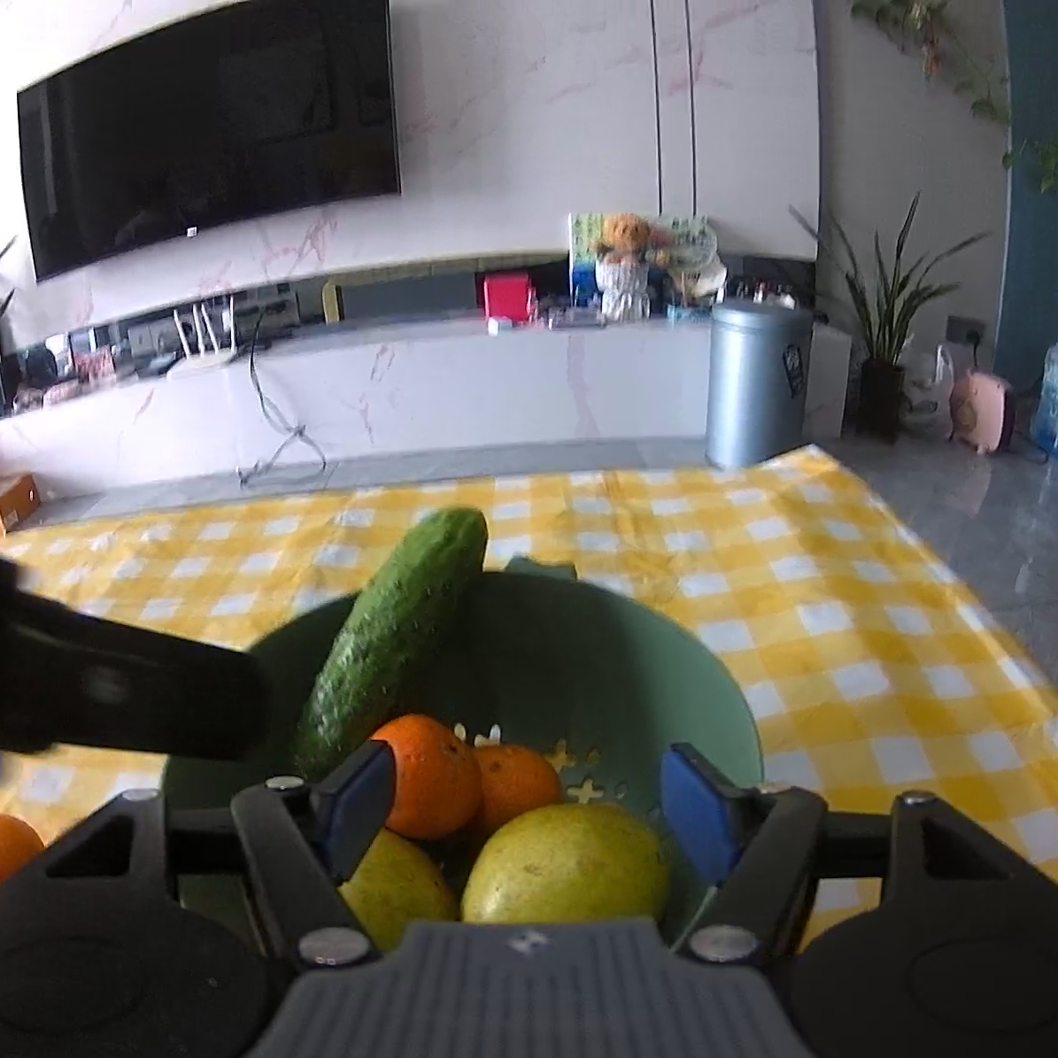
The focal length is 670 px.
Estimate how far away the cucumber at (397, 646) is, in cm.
25.7
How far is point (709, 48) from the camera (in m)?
1.328
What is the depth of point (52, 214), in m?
1.359
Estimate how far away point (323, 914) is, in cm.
6.2
